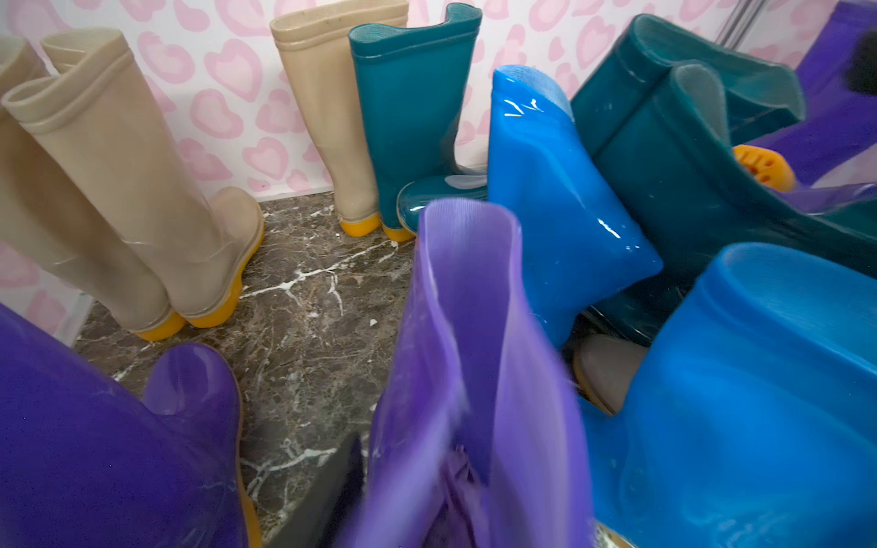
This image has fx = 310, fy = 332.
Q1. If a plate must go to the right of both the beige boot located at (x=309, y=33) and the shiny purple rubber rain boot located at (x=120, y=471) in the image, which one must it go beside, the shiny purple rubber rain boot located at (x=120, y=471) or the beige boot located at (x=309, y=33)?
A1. The beige boot

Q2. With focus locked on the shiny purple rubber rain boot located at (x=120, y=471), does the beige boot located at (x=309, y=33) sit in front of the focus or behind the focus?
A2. Behind the focus

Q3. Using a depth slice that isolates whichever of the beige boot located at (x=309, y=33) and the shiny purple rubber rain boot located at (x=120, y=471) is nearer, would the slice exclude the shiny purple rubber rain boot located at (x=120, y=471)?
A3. No

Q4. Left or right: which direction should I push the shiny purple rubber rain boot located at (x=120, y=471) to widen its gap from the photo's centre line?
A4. Left

